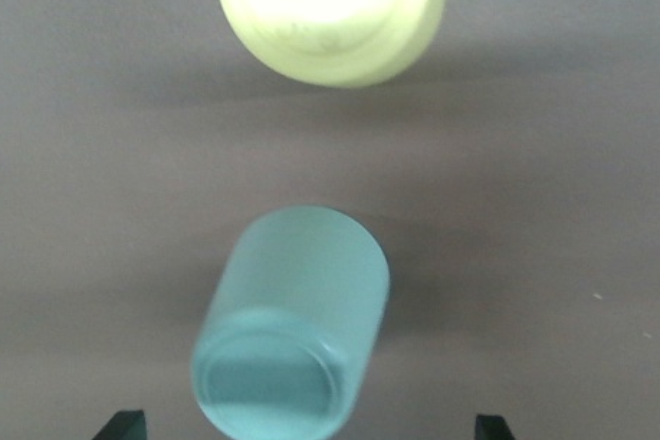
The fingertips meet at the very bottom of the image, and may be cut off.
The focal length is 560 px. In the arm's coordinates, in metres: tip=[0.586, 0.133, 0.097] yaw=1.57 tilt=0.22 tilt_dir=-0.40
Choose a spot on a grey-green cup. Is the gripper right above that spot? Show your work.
Grey-green cup: pixel (289, 332)
Spot straight below the gripper: (323, 394)
Offset right in the image ≈ -0.010 m
Offset up in the image ≈ 0.022 m
Image right, in the arm's axes = (cos(yaw), sin(yaw)) = (cos(1.57), sin(1.57)) = (0.001, 1.000)
Image up, in the arm's axes = (-sin(yaw), cos(yaw)) = (-1.000, 0.001)
Move = offset right × image right + offset up × image up = -0.010 × (0.001, 1.000) + 0.022 × (-1.000, 0.001) = (-0.022, -0.010) m
Goal = tip + move = (0.586, 0.133) + (-0.022, -0.010) = (0.564, 0.123) m
Length of the move = √((-0.022)² + (-0.010)²) = 0.024 m
Lined up (within 0.02 m)? 0.024 ≥ 0.02, so no
